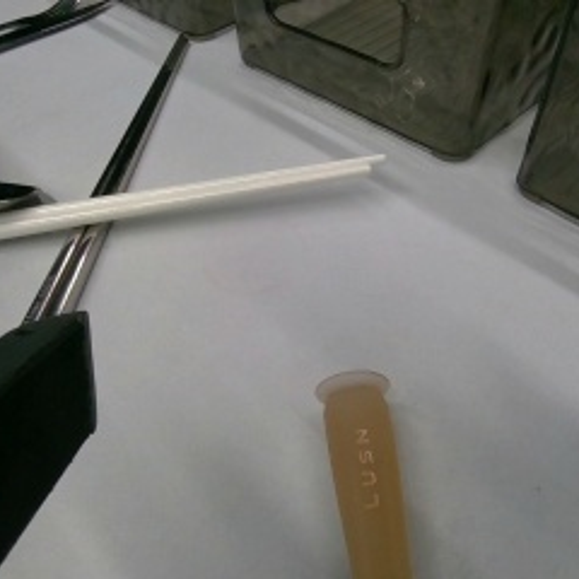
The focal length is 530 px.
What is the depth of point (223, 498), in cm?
14.2
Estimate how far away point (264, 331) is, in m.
0.176
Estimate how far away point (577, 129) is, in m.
0.176
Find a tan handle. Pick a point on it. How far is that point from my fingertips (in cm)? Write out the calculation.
Where the fingertips would meet: pixel (332, 320), depth ≈ 11.2 cm
Tan handle: pixel (358, 416), depth ≈ 13.9 cm
Ahead = object depth - fingertip depth = 13.9 - 11.2 = 2.7 cm
Right of the fingertips ≈ 0.9 cm
Down from the fingertips ≈ 2.7 cm
Distance = sqrt(ahead^2 + right^2 + down^2) = sqrt(2.7^2 + 0.9^2 + 2.7^2) = 3.9 cm
